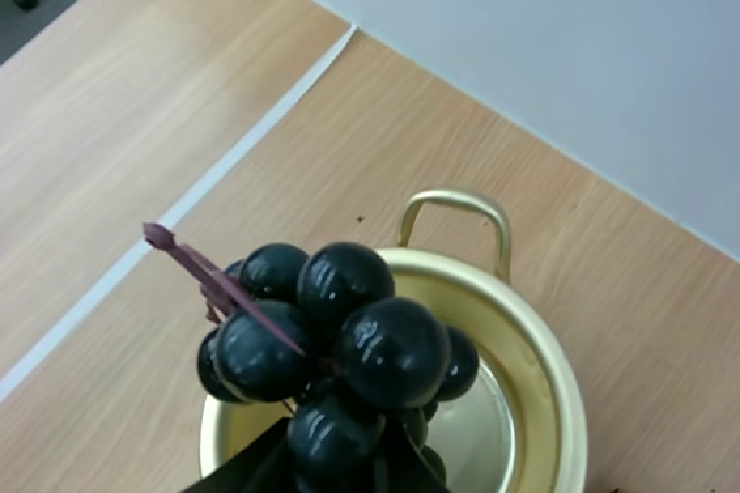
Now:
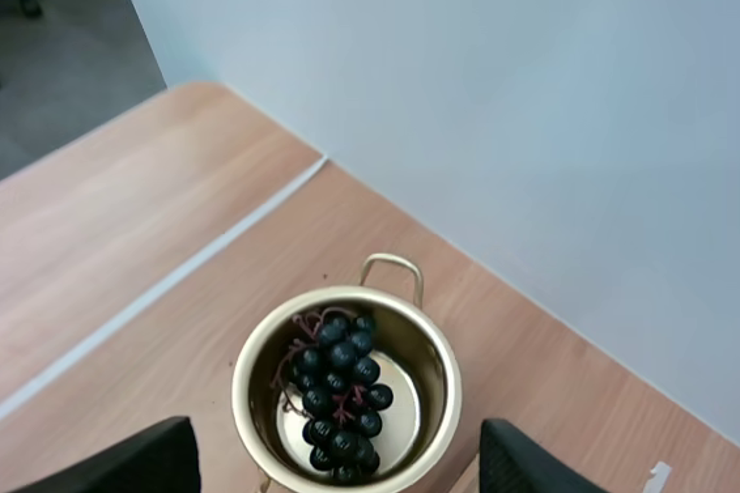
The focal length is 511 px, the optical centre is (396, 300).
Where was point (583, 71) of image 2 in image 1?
out of view
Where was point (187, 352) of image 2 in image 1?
[172, 348]
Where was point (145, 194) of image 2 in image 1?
[110, 116]
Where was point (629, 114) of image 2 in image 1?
out of view
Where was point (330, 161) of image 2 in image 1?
[361, 32]
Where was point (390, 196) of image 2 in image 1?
[455, 78]
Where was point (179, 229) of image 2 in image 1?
[156, 164]
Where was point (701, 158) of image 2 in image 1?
out of view
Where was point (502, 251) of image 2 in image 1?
[650, 156]
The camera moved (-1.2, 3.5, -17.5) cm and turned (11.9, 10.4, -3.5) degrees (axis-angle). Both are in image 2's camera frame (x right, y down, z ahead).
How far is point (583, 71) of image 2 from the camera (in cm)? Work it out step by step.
Same point in image 1: out of view, so can't triangulate
Depth by eye ≈ 30.6 cm
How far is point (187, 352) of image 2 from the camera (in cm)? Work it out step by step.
Same point in image 1: (172, 348)
Lens distortion: small
With the camera's turn undone = (172, 348) rotated by (-11.9, -10.4, 3.5) degrees = (31, 451)
Shift in x = 31 - 187 = -156 px
Pixels from centre = 31 - 396 = -365 px
Depth = (focal length * move right - pixels from centre * move ahead) / shift = (511 * (-1.2) - (-365) * (-17.5)) / (-156) = (-613.2 - 6387.5) / (-156) = -7000.7 / (-156) = 44.9 cm
